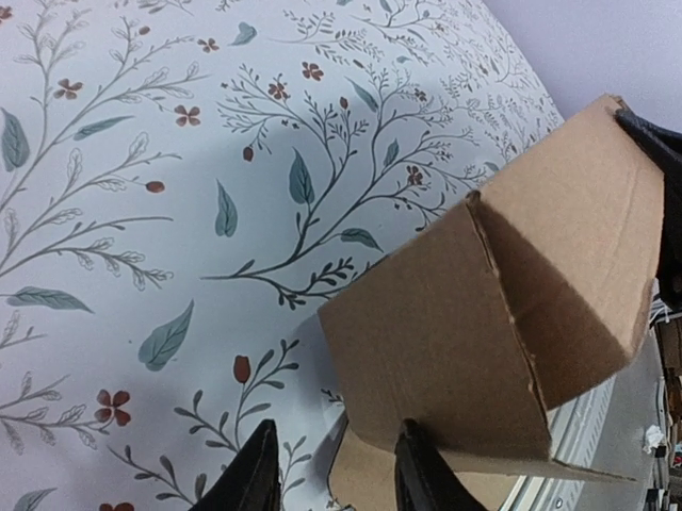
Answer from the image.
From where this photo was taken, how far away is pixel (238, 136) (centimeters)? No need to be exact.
17 cm

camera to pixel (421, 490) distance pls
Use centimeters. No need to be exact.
6 cm

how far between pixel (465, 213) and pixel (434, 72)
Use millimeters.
291 mm

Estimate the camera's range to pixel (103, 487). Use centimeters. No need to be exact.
9 cm

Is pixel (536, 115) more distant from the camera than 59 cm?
Nope

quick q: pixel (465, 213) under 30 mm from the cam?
Nope

